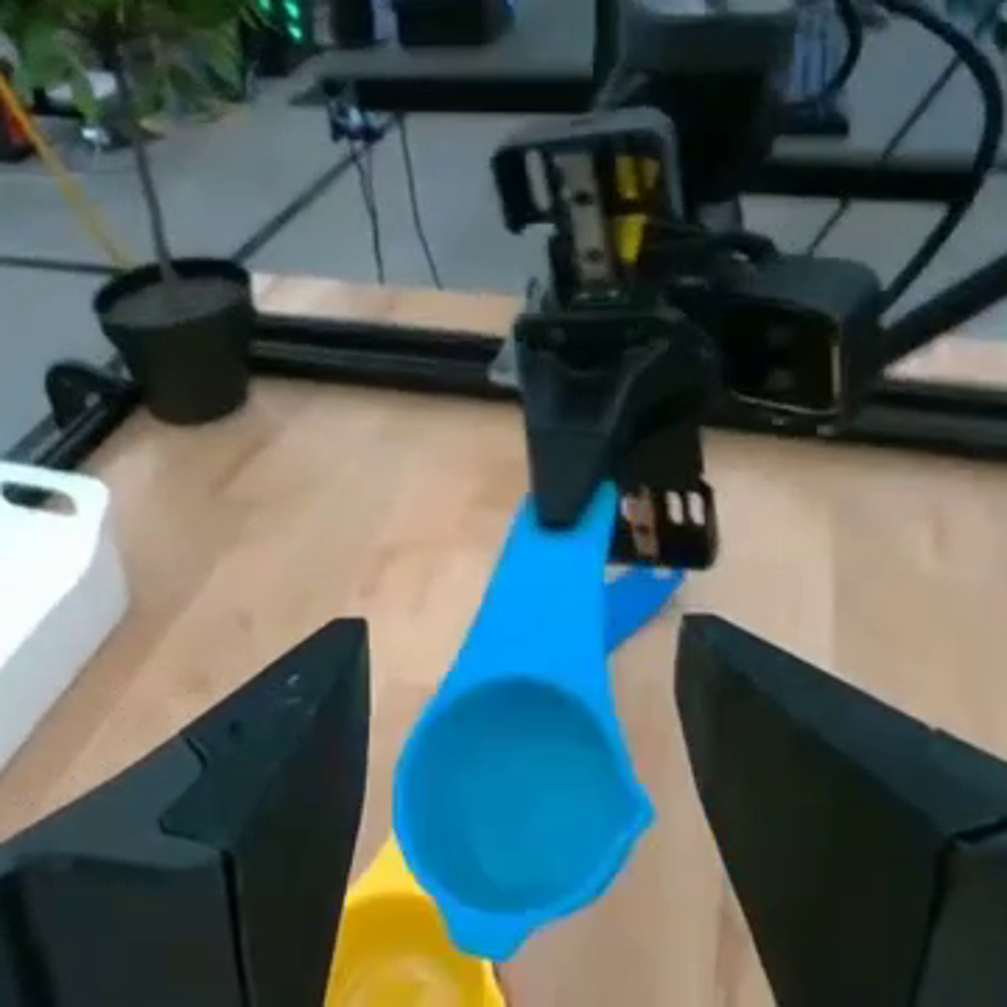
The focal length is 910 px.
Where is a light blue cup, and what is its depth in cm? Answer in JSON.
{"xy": [507, 798], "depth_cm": 24.1}
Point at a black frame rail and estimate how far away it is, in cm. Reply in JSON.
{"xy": [384, 348], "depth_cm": 76.4}
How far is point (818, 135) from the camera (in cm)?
95.1
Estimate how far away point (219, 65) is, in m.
0.556
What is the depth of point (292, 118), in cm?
440.0
